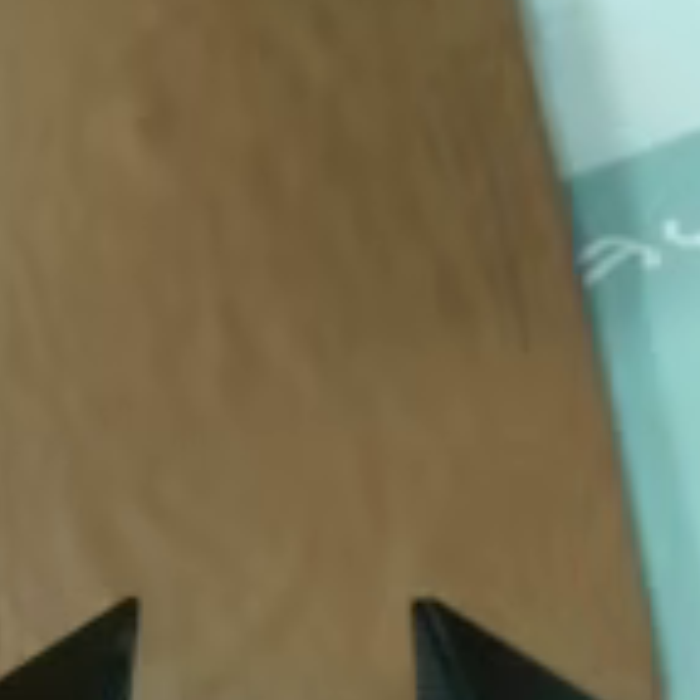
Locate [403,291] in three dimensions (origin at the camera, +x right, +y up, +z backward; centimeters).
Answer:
(1.3, 1.4, -27.0)

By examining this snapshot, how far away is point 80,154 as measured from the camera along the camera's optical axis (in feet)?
1.076

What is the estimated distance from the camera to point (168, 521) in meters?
0.338

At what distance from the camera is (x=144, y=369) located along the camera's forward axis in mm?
331

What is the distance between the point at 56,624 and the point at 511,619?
183mm

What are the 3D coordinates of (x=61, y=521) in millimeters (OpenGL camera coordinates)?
(-98, -58, -371)

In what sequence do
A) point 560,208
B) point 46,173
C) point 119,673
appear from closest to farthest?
point 119,673 < point 560,208 < point 46,173

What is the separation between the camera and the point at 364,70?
10.41 inches

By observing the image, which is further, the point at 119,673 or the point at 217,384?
the point at 217,384

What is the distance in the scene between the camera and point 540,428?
0.256 m

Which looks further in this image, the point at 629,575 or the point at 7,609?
the point at 7,609

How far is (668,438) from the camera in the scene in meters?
0.240

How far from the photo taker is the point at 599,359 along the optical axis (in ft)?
0.803

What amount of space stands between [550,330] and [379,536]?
77mm

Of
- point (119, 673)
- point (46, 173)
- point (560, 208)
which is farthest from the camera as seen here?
point (46, 173)

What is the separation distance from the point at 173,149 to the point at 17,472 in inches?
5.52

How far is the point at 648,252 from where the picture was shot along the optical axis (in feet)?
0.770

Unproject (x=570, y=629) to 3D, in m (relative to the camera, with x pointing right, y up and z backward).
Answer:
(0.051, -0.065, -0.263)

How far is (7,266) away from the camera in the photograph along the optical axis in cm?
36.0

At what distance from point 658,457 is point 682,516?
1.3 cm

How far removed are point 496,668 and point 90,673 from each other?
5.8 cm

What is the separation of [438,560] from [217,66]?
0.138m

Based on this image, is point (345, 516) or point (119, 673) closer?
point (119, 673)
